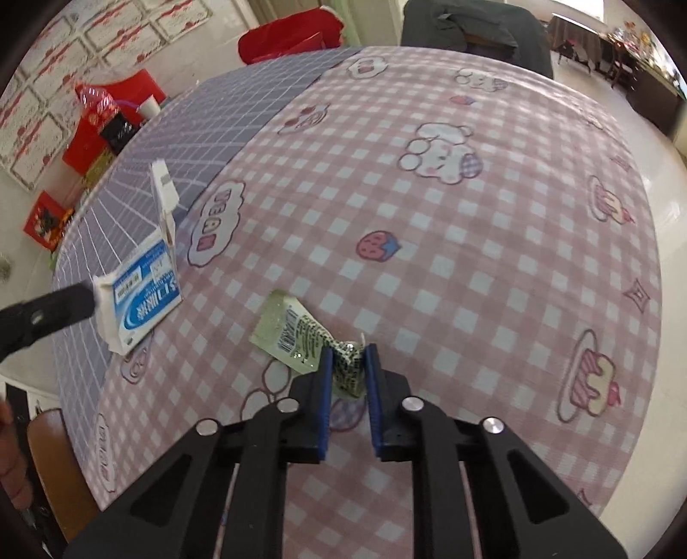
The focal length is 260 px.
Is the tablecloth near (493, 267) or the surface at (199, 185) the nearer one? Use a full sentence.
=> From the camera's viewpoint, the closer of the tablecloth near (493, 267) and the surface at (199, 185) is the tablecloth near (493, 267).
Is the surface at (449, 379) or the wrapper near (296, 333) the nearer one? Use a full sentence.
=> From the camera's viewpoint, the closer of the surface at (449, 379) and the wrapper near (296, 333) is the surface at (449, 379).
Is the surface at (510, 146) or the surface at (349, 117) the nearer one? Use a full sentence.
=> From the camera's viewpoint, the closer of the surface at (510, 146) and the surface at (349, 117) is the surface at (510, 146).
Is the surface at (426, 111) or the surface at (476, 440) the nearer one? Use a full sentence.
=> From the camera's viewpoint, the closer of the surface at (426, 111) and the surface at (476, 440) is the surface at (476, 440).
How much distance separates the camera from the surface at (371, 89)? Roughly is fine. Use a full sentence.
=> The picture puts the surface at (371, 89) at a depth of 25 centimeters.
Next, the distance between the tablecloth near (493, 267) and the wrapper near (296, 333). Roughly is fine. Use a full sentence.
=> From the tablecloth near (493, 267) to the wrapper near (296, 333) it is 12 centimeters.
